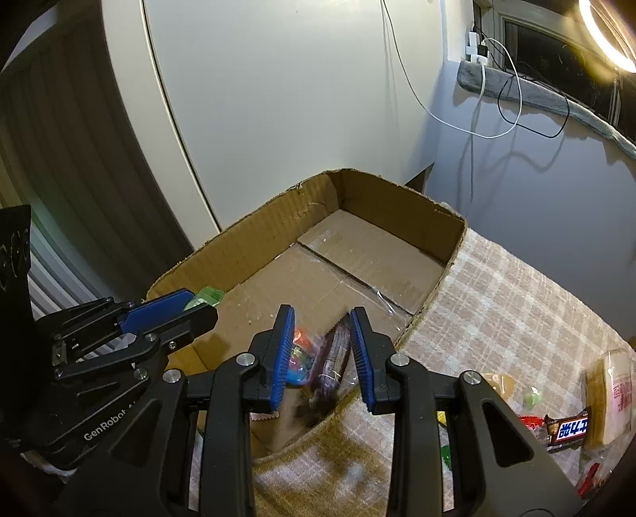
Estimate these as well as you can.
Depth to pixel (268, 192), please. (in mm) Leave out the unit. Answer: 312
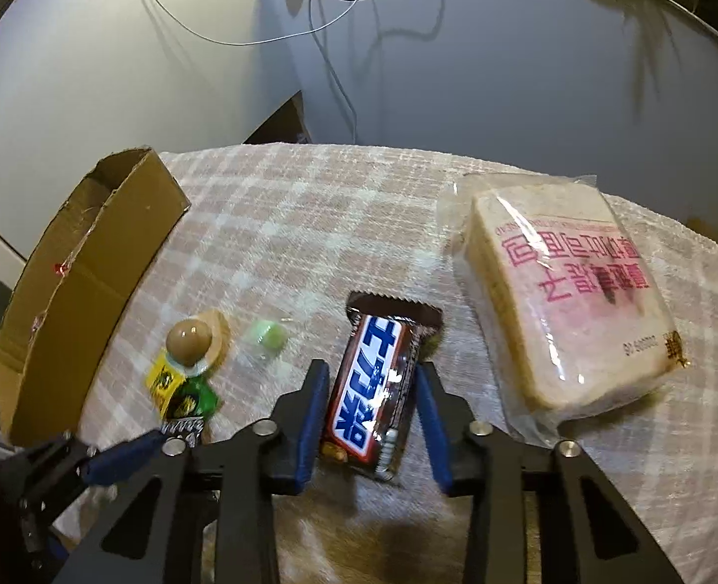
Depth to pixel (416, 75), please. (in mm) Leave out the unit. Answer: 477
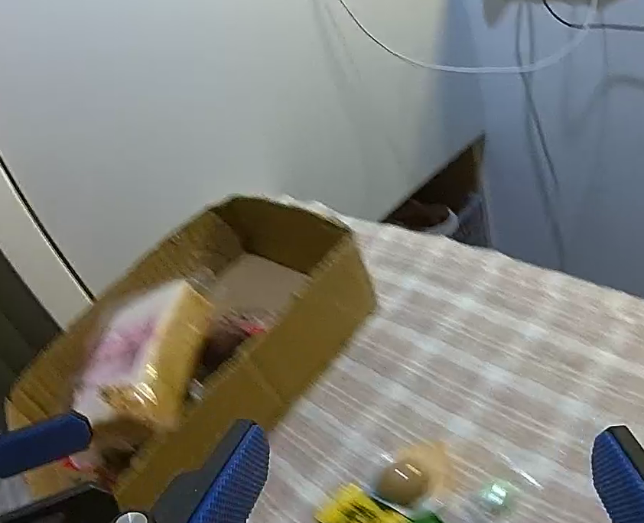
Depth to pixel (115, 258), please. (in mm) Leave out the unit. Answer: 416
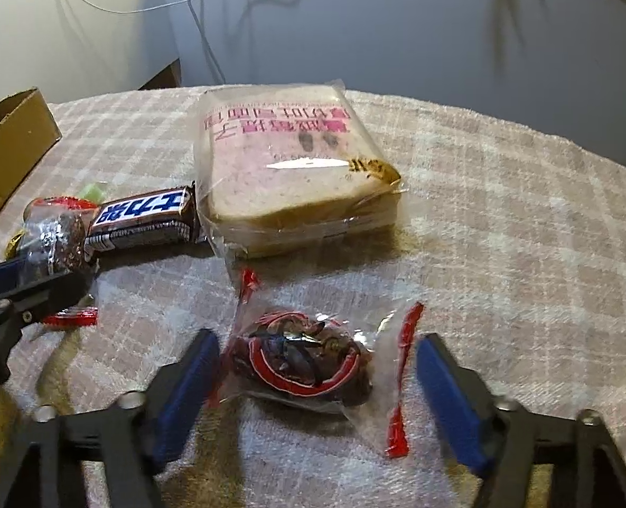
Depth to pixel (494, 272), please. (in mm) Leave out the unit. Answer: 138
